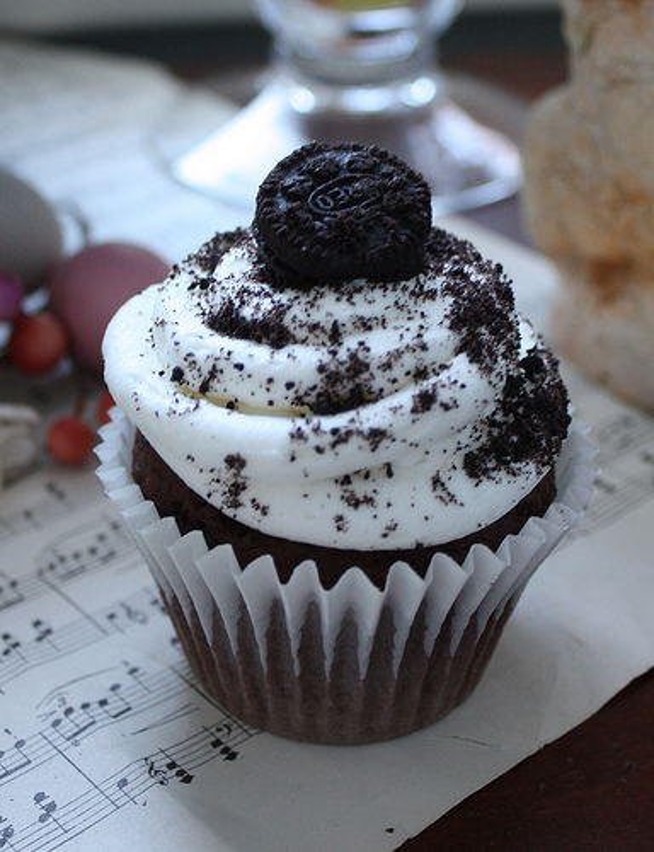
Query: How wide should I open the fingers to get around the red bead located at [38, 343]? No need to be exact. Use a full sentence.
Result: The real width of the red bead located at [38, 343] is roughly 0.01 m.
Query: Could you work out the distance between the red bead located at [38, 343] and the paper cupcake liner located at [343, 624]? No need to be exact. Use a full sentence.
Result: The 3D distance between the red bead located at [38, 343] and the paper cupcake liner located at [343, 624] comes to 0.11 m.
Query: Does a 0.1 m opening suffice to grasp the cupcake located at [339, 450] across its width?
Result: yes
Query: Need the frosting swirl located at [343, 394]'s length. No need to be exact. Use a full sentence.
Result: A ruler laid along the frosting swirl located at [343, 394] would read about 0.06 m.
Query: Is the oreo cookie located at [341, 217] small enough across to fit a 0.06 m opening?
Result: yes
